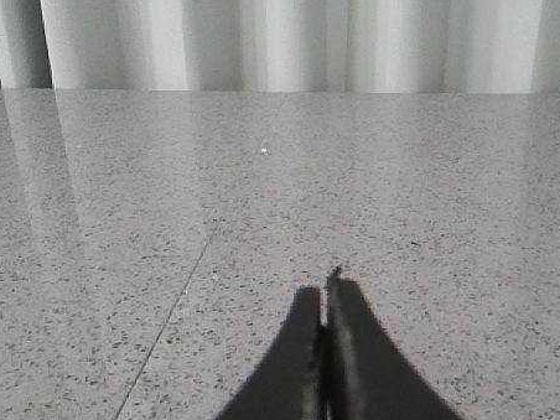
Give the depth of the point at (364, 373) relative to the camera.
Approximately 8.3 cm.
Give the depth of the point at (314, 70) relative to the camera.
Approximately 69.6 cm.
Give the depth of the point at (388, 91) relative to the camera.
Approximately 69.3 cm.
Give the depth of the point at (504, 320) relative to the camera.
Approximately 29.0 cm.
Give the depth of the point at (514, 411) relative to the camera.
Approximately 23.9 cm.
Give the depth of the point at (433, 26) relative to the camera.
Approximately 66.3 cm.
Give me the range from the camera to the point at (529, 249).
The depth is 35.0 cm.
